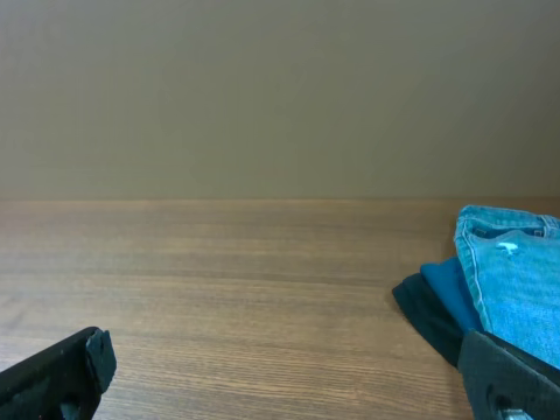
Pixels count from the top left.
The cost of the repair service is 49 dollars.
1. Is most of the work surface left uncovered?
Yes, most of the work surface is uncovered.
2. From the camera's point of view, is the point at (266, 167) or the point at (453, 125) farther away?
Probably the point at (266, 167).
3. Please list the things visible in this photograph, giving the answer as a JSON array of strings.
["blue denim item", "dark blue fabric", "black fabric", "wooden surface", "grey wall", "two gripper fingers"]
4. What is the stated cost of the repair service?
The stated cost of the repair service is 49 dollars.
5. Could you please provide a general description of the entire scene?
A brown surface with visible wood grain extends towards a plain grey wall. On the right lies a blue denim item, with dark blue and black fabric beside it. Two black gripper fingers appear at the lower corners of the view.
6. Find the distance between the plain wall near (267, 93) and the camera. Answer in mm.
Roughly 557mm.
